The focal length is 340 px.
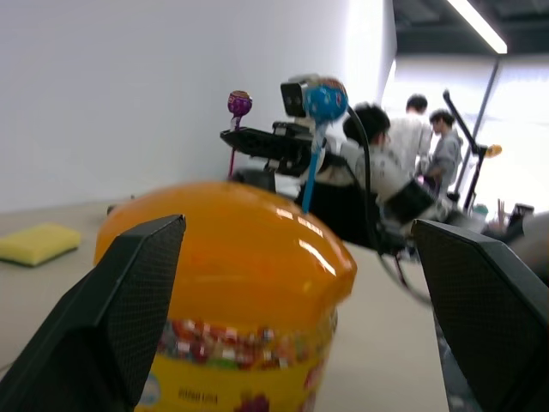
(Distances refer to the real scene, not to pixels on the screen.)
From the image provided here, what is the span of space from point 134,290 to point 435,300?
72mm

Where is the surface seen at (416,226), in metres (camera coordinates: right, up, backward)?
(0.043, -0.006, -0.102)

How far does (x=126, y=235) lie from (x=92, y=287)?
0.055 ft

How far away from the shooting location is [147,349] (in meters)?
0.07

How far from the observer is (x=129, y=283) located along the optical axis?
0.06 metres

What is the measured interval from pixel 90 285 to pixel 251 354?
0.12m

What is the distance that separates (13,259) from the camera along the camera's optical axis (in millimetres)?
459

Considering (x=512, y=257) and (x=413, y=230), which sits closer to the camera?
(x=512, y=257)

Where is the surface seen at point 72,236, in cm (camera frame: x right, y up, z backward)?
(-31.4, -4.5, -52.3)

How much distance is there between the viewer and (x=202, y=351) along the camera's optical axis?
6.32 inches

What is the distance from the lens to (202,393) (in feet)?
0.55

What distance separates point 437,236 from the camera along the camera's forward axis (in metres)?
0.09

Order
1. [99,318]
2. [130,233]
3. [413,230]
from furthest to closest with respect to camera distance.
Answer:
1. [413,230]
2. [130,233]
3. [99,318]

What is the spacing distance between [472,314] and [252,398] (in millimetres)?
134

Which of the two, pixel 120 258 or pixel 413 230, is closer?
pixel 120 258

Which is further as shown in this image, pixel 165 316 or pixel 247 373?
pixel 247 373

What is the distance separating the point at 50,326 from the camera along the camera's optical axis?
0.06m

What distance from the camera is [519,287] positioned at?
0.202 ft

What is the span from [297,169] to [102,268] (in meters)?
0.32

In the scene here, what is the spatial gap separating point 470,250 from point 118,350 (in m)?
0.07

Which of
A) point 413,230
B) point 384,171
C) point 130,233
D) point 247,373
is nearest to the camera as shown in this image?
point 130,233

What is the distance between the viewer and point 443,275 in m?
0.08

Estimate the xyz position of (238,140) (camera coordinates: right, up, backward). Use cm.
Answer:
(-3.7, 7.1, -35.7)
